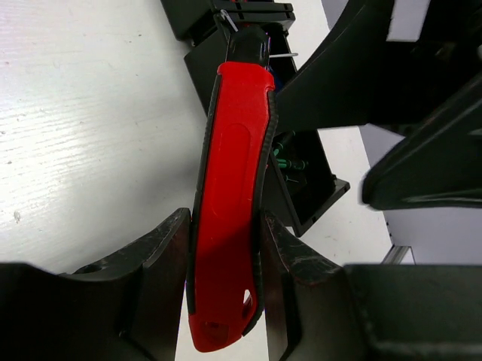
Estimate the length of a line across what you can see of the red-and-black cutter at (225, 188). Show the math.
True span: about 3.0 cm
Edge pixels: (197, 186), (260, 191)
Apparent span = sqrt((260 - 197)^2 + (191 - 186)^2) = 63 px
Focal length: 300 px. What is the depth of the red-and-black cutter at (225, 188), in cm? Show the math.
Distance = focal length * true span / apparent span = 300 * 3.0 / 63 = 14.3 cm
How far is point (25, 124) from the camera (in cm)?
23.0
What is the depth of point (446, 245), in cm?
67.3
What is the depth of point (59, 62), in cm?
25.2
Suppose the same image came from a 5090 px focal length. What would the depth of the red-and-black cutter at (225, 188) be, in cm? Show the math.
Distance = focal length * true span / apparent span = 5090 * 3.0 / 63 = 242.4 cm
